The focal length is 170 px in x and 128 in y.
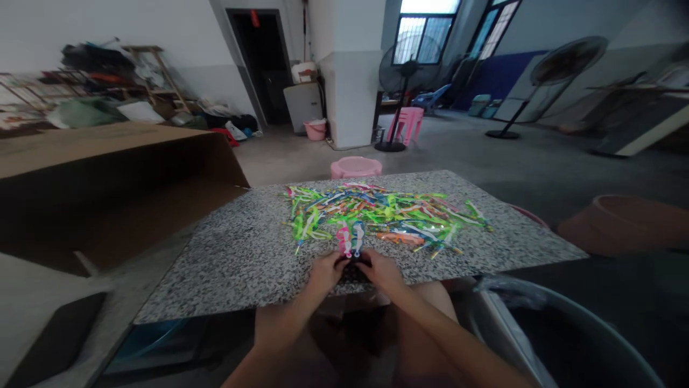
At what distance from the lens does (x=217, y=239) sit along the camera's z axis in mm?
552

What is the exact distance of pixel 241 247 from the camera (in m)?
0.519

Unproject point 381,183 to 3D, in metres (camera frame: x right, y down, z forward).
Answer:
(0.210, -0.080, 0.802)

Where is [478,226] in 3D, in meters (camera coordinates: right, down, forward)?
(0.465, 0.130, 0.558)

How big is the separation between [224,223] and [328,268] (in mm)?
457

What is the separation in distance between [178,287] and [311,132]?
277.9 centimetres

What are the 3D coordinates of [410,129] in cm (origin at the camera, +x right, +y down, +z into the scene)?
(100.0, -120.9, 231.1)

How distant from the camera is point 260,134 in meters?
3.248

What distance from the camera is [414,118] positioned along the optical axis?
2.225m

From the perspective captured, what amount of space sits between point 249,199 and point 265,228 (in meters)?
0.234

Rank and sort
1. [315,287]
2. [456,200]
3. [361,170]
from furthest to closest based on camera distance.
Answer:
[361,170] → [456,200] → [315,287]

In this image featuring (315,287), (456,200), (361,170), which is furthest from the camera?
(361,170)

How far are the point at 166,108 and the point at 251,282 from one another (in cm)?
278.6

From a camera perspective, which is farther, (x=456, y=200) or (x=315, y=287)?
(x=456, y=200)

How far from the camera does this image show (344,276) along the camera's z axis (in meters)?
0.434

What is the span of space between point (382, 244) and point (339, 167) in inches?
29.67

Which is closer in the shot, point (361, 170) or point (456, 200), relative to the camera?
point (456, 200)

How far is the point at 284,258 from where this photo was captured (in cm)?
48.1

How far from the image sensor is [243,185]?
77.0 cm

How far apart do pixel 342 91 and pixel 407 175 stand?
1726 millimetres

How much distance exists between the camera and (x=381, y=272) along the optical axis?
346mm

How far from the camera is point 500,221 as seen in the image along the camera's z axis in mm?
581
